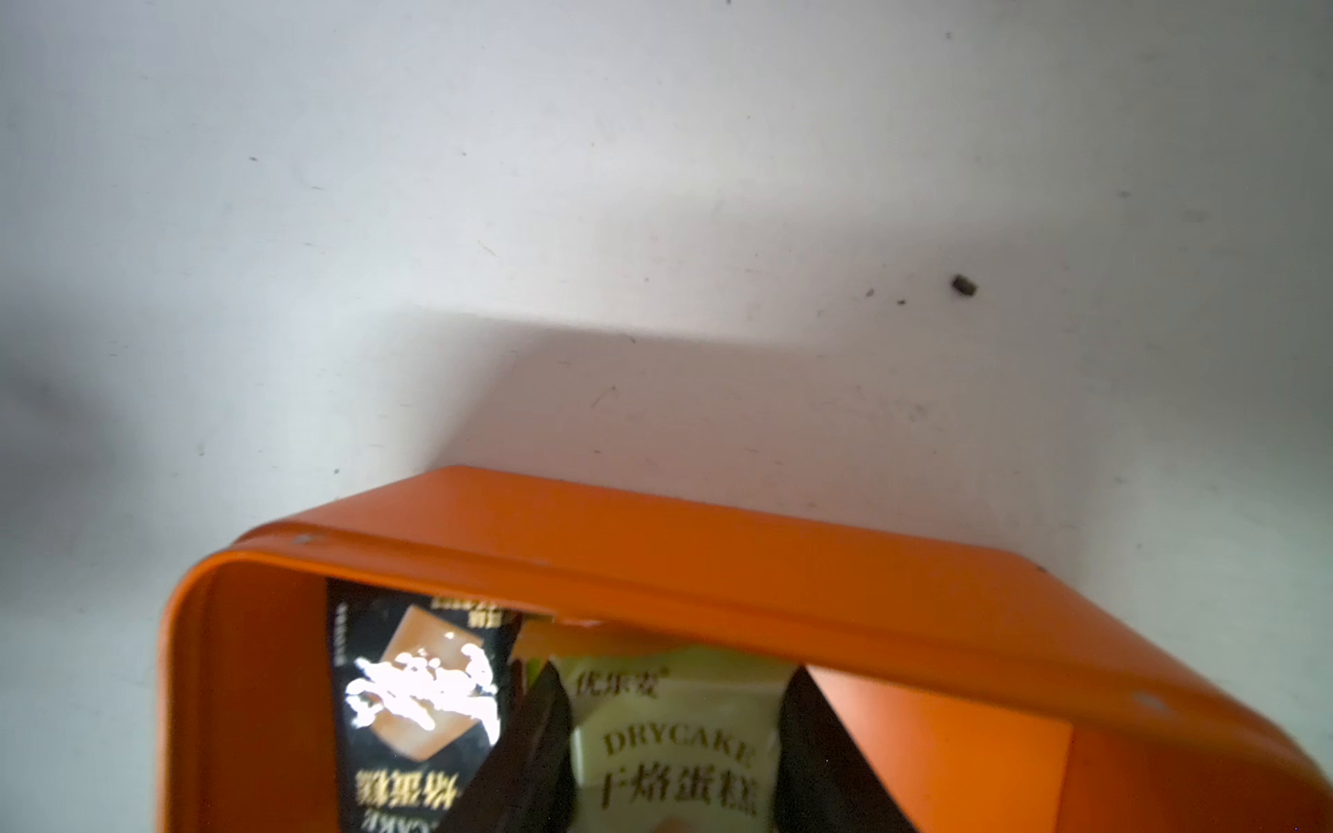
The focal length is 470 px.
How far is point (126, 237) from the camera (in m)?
0.141
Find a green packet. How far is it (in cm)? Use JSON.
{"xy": [673, 741], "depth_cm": 7.0}
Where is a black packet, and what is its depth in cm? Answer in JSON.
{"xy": [418, 652], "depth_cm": 10.4}
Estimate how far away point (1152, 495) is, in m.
0.106
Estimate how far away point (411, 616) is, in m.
0.104
